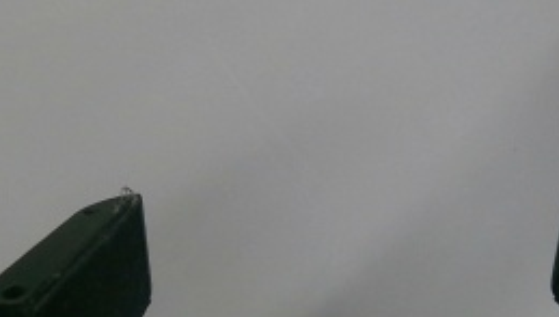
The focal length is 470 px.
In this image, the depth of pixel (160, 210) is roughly 18.4 cm.
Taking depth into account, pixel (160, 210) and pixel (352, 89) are 10.1 cm apart.
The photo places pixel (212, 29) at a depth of 25.7 cm.
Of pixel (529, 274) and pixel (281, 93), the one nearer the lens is pixel (529, 274).
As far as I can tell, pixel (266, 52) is 24.0 cm from the camera.
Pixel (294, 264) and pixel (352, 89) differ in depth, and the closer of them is pixel (294, 264).
